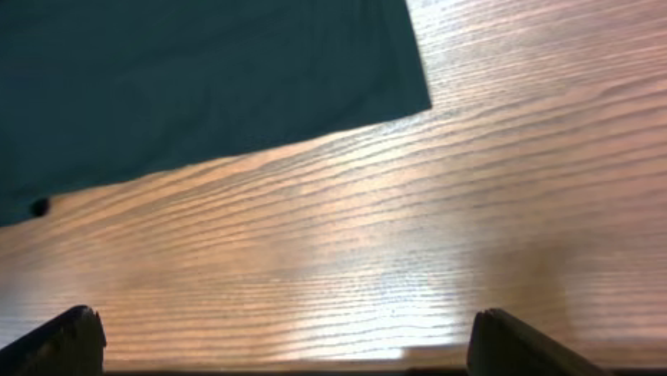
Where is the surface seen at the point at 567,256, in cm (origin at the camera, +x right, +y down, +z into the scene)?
(16.8, 4.9, 35.7)

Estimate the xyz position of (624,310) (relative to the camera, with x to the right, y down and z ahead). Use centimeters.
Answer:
(20.6, 8.7, 35.7)

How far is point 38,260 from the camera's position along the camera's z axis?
462 mm

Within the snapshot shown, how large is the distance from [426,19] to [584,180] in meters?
0.159

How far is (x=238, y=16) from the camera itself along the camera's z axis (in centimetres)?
36.8

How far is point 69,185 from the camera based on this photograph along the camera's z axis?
0.432 meters

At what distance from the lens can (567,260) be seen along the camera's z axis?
0.358 meters

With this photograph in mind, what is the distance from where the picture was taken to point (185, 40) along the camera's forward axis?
38.1 centimetres

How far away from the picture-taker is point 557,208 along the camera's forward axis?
13.85 inches

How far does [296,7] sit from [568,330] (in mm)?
319

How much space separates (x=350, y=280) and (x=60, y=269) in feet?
0.989

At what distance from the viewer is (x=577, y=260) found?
35.6 centimetres

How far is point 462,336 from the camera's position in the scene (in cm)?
38.5

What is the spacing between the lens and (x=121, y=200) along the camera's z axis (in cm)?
42.7

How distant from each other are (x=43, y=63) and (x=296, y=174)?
271 millimetres

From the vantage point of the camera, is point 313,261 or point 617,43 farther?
point 313,261

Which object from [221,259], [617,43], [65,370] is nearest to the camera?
[65,370]

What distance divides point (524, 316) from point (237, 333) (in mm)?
241

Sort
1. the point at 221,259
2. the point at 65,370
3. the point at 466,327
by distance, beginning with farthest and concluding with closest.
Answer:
the point at 221,259
the point at 466,327
the point at 65,370

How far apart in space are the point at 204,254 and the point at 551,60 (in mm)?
319

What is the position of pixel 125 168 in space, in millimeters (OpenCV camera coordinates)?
(-194, -18, 416)

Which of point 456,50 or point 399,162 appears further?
point 399,162

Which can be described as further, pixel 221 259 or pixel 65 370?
pixel 221 259
